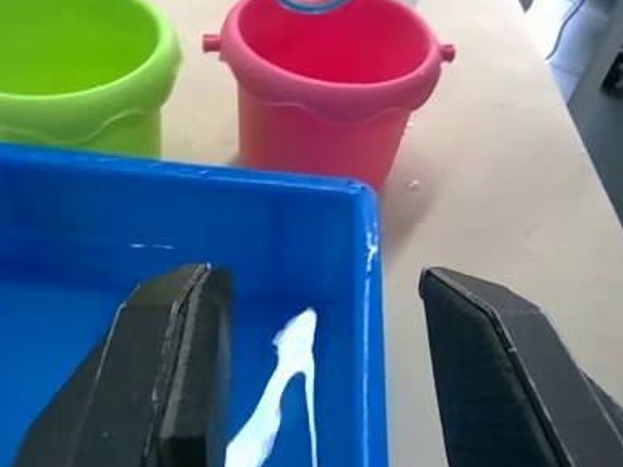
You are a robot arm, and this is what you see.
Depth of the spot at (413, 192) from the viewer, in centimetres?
40.8
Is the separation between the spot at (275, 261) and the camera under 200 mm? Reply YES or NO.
NO.
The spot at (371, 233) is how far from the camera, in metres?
0.254
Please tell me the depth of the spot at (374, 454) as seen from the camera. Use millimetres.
195
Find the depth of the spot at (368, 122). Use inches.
12.8
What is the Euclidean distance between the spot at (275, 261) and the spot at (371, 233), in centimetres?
5.8
